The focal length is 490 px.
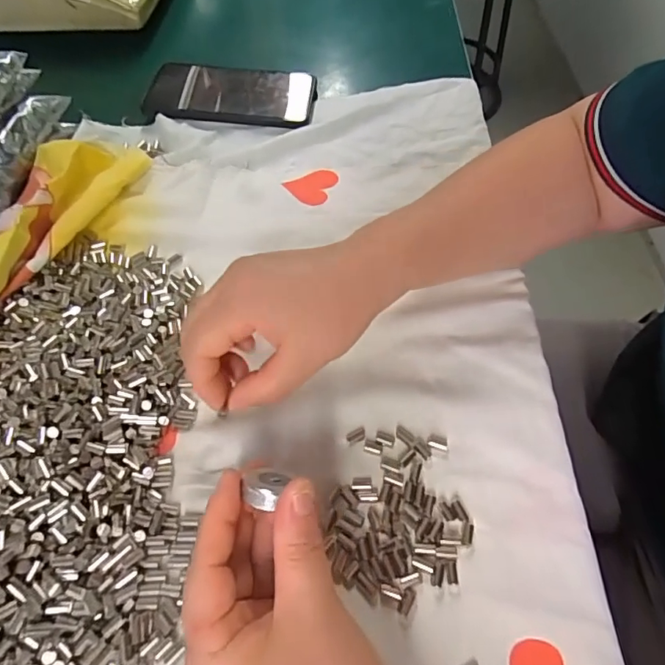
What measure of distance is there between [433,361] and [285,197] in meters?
0.187

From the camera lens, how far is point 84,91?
0.578 metres

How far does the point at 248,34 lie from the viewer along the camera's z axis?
572 mm

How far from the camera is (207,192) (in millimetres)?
399

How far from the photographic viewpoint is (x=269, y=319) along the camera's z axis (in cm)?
24.8

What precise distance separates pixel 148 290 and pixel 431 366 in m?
0.206

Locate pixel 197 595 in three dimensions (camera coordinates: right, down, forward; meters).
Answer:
(-0.053, 0.100, 0.208)

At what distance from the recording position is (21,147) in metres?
0.378

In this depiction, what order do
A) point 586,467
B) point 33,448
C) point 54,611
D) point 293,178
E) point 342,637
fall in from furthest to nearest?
point 586,467 → point 293,178 → point 33,448 → point 54,611 → point 342,637

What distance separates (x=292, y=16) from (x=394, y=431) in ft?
1.742

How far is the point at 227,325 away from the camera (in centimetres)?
24.3

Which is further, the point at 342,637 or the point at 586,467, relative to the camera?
the point at 586,467

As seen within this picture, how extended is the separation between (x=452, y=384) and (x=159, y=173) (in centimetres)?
29.8

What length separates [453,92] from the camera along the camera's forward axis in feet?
1.524

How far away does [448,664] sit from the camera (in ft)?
0.824

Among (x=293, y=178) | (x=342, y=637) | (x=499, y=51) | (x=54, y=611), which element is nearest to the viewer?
(x=342, y=637)

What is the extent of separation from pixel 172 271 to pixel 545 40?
1837 mm

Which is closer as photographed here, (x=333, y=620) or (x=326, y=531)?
(x=333, y=620)

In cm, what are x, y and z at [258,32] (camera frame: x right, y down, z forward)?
(-9.2, -37.3, 56.6)

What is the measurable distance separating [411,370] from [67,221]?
280 mm

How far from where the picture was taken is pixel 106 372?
316 millimetres

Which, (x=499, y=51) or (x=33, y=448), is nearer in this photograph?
(x=33, y=448)

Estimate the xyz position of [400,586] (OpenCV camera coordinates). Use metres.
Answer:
(0.034, 0.124, 0.265)
